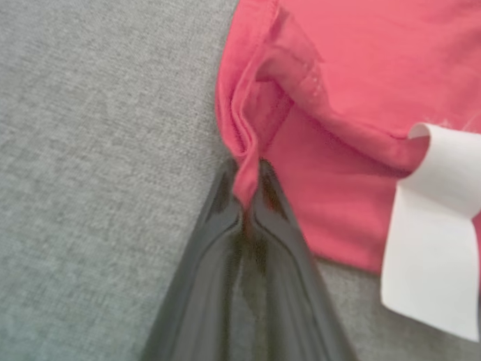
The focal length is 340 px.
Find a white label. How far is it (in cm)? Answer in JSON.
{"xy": [437, 224], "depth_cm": 9.7}
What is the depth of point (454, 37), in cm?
19.1
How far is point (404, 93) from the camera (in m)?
0.14
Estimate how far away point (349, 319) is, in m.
0.09
